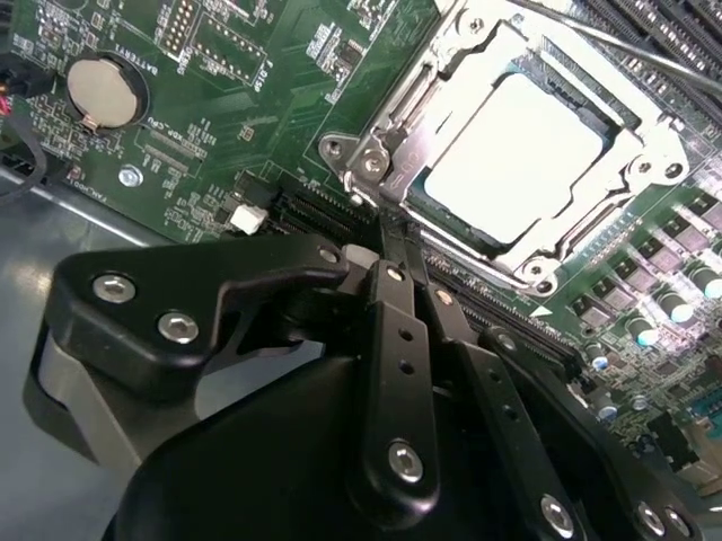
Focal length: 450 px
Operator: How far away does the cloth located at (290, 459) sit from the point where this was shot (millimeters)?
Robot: not in frame
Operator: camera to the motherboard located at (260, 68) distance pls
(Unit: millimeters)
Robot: roughly 131 mm
